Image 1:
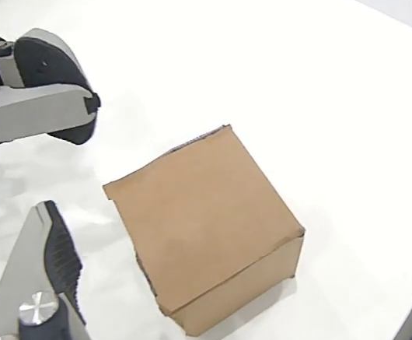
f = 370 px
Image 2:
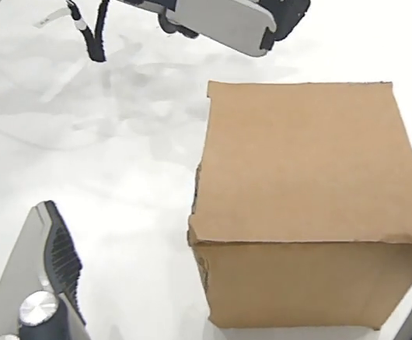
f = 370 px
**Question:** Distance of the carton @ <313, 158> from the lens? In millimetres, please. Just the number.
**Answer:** 133

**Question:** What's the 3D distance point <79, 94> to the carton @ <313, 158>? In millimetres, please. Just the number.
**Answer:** 240

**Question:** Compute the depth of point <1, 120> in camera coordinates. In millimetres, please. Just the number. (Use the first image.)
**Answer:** 187

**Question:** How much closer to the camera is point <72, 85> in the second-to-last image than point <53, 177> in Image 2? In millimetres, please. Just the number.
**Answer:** 67

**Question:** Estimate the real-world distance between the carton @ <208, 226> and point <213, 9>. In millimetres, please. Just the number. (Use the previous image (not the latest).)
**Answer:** 302

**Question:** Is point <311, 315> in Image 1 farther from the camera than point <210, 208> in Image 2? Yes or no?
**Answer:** yes

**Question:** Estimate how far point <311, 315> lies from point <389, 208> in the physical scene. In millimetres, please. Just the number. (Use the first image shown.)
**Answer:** 100

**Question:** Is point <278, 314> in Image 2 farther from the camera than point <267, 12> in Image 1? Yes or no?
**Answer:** no

